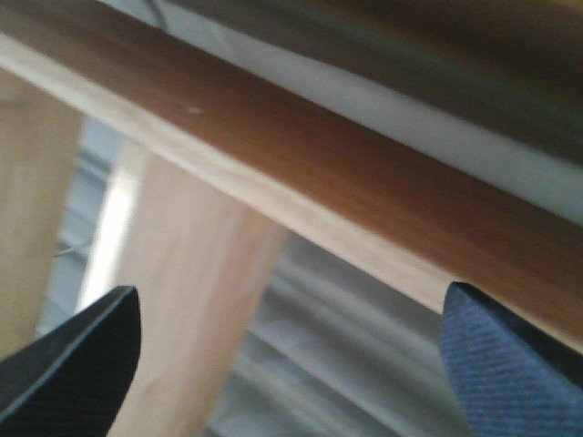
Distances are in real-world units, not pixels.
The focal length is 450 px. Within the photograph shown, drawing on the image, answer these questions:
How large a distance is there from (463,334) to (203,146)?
0.117 metres

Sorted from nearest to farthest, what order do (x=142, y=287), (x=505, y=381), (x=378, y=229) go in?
1. (x=505, y=381)
2. (x=378, y=229)
3. (x=142, y=287)

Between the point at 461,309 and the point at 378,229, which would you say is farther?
the point at 378,229

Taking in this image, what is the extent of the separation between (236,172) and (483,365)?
108 millimetres

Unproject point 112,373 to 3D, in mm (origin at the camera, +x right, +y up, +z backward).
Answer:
(-40, -38, -102)

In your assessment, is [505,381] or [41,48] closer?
[505,381]

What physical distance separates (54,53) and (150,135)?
6.9 centimetres

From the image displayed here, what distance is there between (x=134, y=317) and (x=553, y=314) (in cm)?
13.1

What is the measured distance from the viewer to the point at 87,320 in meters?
0.095

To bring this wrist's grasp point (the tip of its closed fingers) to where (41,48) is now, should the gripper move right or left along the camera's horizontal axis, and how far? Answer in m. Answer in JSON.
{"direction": "left", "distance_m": 0.116}

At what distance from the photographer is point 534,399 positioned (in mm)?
80

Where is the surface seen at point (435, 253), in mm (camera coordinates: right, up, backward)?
(51, -18, -162)

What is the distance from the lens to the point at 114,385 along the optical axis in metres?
0.103

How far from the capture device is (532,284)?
0.564 ft

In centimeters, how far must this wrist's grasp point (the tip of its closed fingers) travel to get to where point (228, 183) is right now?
7.0

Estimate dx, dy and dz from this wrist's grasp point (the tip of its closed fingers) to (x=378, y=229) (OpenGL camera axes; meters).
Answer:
(0.031, 0.021, -0.041)

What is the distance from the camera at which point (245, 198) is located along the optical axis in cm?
17.2

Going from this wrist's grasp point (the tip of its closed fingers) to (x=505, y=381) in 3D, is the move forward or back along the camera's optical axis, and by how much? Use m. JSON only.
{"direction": "back", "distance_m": 0.030}

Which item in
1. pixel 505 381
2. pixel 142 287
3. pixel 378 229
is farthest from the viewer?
pixel 142 287

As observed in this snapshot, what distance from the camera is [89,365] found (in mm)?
91

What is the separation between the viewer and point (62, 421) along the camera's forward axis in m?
0.081

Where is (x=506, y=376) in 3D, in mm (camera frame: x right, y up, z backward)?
(42, -34, -90)

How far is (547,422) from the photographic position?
7.6 centimetres

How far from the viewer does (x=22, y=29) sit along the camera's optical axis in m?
0.227

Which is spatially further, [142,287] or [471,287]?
[142,287]

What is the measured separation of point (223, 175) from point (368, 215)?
0.057m

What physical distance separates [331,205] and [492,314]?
0.078 m
